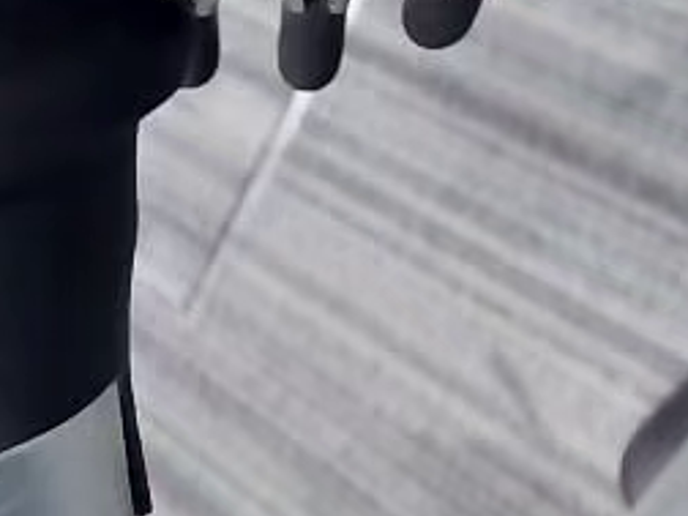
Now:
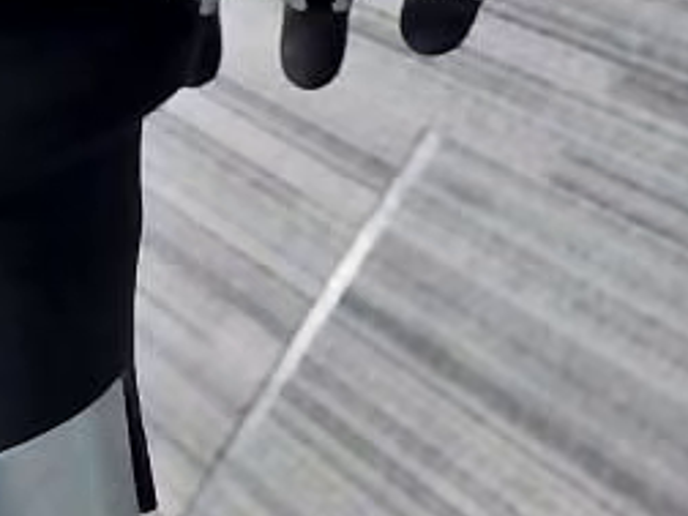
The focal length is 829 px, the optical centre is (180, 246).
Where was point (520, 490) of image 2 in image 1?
[542, 216]
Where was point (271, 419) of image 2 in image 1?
[276, 185]
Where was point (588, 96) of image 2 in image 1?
out of view
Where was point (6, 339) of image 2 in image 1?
on the gripper
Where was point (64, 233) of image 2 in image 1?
on the gripper
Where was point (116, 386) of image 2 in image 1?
on the gripper
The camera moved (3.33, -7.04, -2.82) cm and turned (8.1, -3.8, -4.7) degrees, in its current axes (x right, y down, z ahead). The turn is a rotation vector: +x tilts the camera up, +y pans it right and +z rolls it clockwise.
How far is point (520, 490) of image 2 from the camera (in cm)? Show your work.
Match in image 1: (542, 216)
Lens distortion: small
Corrected for the turn = (542, 216) rotated by (-8.1, 3.8, 4.7) degrees = (609, 368)
Parallax in y = 368 - 490 = -122 px
Pixels from centre = 368 - 246 = 122 px
Depth = (focal length * move down - pixels from centre * move ahead) / parallax = (829 * (-7.04) - 122 * (-2.82)) / (-122) = (-5836.16 - (-344.04)) / (-122) = -5492.12 / (-122) = 45.0 cm
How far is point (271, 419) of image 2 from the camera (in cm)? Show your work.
Match in image 1: (276, 185)
Lens distortion: small
Corrected for the turn = (276, 185) rotated by (-8.1, 3.8, 4.7) degrees = (332, 313)
Parallax in y = 313 - 419 = -106 px
Pixels from centre = 313 - 246 = 67 px
Depth = (focal length * move down - pixels from centre * move ahead) / parallax = (829 * (-7.04) - 67 * (-2.82)) / (-106) = (-5836.16 - (-188.94)) / (-106) = -5647.22 / (-106) = 53.3 cm
